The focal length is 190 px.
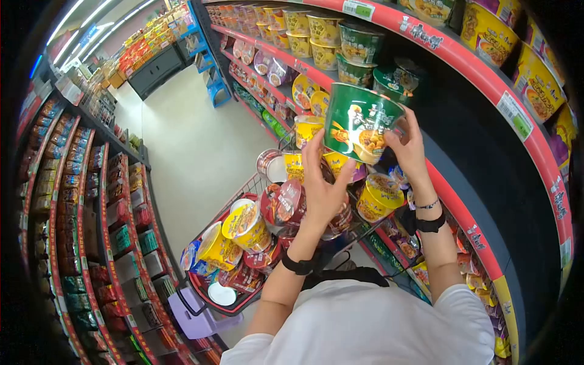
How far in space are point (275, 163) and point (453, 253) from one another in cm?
62.3

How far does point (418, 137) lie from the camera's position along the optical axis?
0.26m

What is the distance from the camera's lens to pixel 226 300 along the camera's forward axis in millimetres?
528

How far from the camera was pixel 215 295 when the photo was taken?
520mm

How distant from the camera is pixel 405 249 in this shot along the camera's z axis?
2.574ft

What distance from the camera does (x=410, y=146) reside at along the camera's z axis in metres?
0.27

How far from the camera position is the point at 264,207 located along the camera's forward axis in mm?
535

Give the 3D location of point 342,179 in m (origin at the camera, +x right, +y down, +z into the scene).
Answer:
(0.067, -0.004, 0.280)

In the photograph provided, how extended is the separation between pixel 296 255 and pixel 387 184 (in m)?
0.37

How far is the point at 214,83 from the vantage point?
1.60 meters

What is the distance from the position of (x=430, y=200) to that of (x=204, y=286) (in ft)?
2.52

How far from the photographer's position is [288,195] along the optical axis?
1.612ft

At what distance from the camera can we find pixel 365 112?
9.39 inches

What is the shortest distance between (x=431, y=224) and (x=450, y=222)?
0.28m

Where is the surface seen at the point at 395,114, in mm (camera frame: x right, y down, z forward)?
(145, -103, 241)

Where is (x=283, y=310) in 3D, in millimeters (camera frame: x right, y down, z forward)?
(-31, 258, 312)
